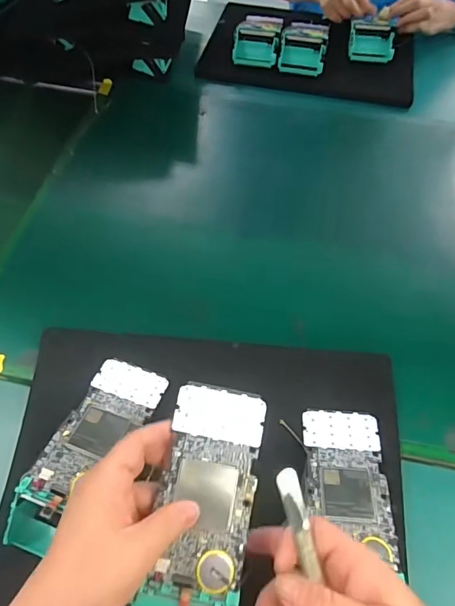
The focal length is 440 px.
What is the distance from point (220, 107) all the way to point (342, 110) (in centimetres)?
20.3

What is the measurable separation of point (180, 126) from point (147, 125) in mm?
60

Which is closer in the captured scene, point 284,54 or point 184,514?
point 184,514

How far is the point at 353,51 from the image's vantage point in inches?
28.91

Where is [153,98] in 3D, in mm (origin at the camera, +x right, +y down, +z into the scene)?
(-120, -333, 714)

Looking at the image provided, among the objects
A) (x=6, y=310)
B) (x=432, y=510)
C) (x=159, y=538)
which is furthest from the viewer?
(x=432, y=510)

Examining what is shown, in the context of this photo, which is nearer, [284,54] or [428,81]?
[284,54]

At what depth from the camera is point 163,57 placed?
0.69m

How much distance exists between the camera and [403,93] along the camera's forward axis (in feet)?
2.31

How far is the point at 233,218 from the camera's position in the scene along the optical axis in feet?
2.44

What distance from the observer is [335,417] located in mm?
400

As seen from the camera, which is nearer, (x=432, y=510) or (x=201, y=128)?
(x=432, y=510)

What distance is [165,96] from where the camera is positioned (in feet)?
2.38

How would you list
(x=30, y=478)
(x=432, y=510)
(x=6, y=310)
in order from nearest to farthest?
(x=30, y=478)
(x=6, y=310)
(x=432, y=510)

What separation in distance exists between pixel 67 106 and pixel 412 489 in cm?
76.3

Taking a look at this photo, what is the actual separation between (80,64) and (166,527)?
0.72 meters

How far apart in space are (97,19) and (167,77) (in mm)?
130

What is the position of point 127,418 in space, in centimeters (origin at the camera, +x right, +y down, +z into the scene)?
(-8.7, 10.1, 38.3)

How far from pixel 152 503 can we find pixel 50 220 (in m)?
0.42

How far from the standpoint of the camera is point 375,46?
2.399 feet

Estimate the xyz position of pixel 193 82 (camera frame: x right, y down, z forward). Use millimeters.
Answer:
(-58, -374, 743)

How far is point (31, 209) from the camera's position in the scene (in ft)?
1.82

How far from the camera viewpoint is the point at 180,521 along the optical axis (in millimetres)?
284
